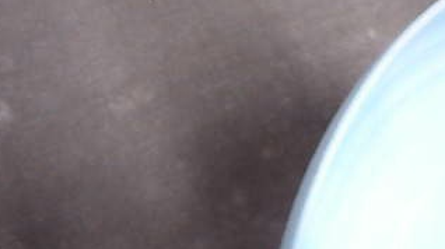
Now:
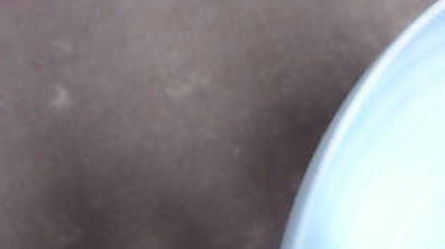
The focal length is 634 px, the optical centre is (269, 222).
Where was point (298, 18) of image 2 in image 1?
[240, 37]
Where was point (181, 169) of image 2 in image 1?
[124, 184]
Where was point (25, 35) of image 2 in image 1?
out of view
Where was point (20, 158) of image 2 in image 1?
out of view
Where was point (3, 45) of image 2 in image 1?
out of view
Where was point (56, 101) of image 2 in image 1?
out of view
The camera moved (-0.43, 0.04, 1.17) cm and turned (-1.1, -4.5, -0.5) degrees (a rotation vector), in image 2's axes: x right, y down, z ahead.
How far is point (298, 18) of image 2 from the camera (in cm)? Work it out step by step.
In image 1: (240, 37)
Lens distortion: small
With the camera's turn undone = (240, 37) rotated by (1.1, 4.5, 0.5) degrees = (291, 24)
Shift in x = 291 - 298 = -7 px, too small to triangulate
Depth by eye ≈ 42.9 cm
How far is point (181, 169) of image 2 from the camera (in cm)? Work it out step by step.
In image 1: (124, 184)
Lens distortion: small
With the camera's turn undone = (124, 184) rotated by (1.1, 4.5, 0.5) degrees = (176, 171)
Shift in x = 176 - 181 = -5 px, too small to triangulate
Depth by eye ≈ 37.9 cm
